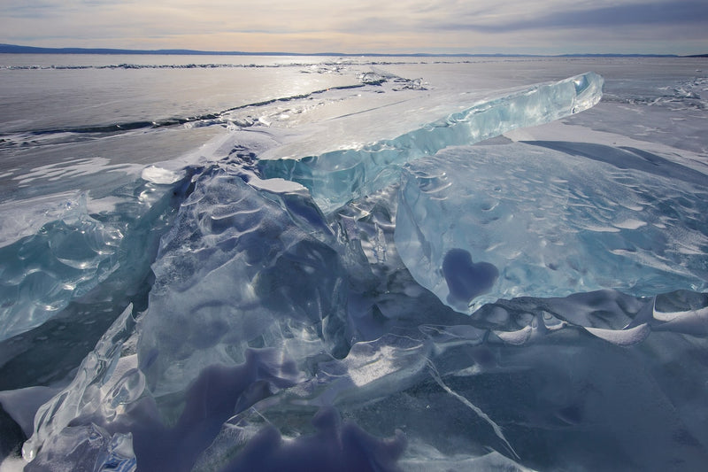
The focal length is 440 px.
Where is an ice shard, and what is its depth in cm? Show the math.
Location: (432, 138)
Endpoints: (265, 175), (602, 82)
Span in the image = √((602 − 265)² + (175 − 82)²) = 350 px
Actual span ≈ 160.0 cm
Depth = focal length × actual span / span in the image = 440 × 160.0 / 350 = 201.1 cm
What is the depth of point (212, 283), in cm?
118.2
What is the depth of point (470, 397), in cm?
100.1
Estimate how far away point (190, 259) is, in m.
1.247
